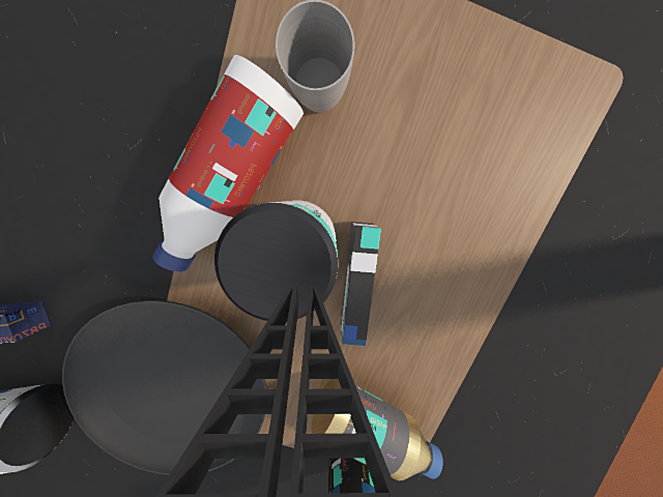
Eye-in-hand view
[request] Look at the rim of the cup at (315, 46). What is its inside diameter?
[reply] 50 mm
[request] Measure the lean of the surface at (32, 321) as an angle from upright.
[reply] 0°
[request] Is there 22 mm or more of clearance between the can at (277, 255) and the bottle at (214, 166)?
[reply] no
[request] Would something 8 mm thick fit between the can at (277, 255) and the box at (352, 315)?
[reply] yes
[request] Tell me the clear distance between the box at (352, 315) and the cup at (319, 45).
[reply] 99 mm
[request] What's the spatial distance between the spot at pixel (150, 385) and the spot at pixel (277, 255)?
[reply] 271 mm
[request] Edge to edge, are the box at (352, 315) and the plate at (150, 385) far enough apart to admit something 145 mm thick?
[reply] no
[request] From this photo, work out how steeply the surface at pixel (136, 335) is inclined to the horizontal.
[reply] 0°
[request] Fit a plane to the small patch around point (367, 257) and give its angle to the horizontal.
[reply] 0°
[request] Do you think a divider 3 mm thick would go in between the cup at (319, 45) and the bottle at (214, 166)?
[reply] yes
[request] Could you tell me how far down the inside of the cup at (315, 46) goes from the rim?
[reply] 56 mm
